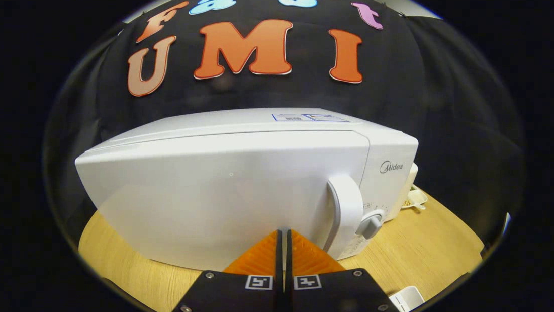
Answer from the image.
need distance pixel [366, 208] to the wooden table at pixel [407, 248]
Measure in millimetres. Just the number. 218
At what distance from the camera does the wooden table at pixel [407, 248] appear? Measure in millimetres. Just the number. 186
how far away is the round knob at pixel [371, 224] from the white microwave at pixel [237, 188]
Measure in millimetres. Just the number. 145
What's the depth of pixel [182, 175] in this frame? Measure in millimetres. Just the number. 108
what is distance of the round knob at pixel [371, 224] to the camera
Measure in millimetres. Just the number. 141
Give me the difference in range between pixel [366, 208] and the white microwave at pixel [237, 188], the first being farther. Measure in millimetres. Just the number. 25
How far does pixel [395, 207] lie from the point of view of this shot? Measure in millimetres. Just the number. 256
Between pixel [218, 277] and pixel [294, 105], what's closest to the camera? pixel [218, 277]
